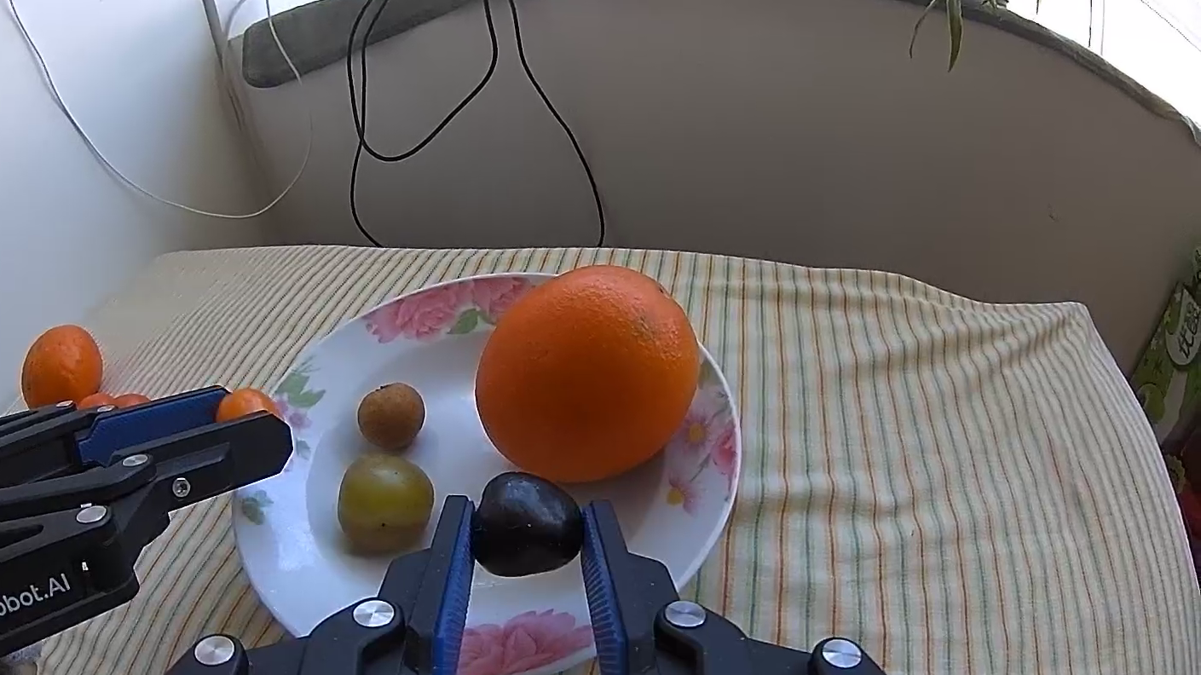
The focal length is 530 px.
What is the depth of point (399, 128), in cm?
46.2
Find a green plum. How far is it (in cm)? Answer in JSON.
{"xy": [383, 502], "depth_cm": 15.6}
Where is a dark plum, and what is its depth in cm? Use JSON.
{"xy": [528, 524], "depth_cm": 10.8}
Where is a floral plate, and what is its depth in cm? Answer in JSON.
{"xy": [281, 524], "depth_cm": 15.9}
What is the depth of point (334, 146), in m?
0.496
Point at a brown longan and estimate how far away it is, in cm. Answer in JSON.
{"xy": [391, 417], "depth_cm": 19.2}
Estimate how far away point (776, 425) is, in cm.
18.9
